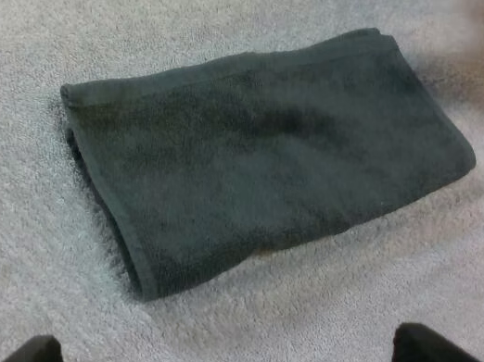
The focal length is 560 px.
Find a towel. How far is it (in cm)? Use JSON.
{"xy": [229, 158], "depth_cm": 38.5}
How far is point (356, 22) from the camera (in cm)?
47.9
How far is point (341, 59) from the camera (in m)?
0.446
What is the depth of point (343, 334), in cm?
36.8
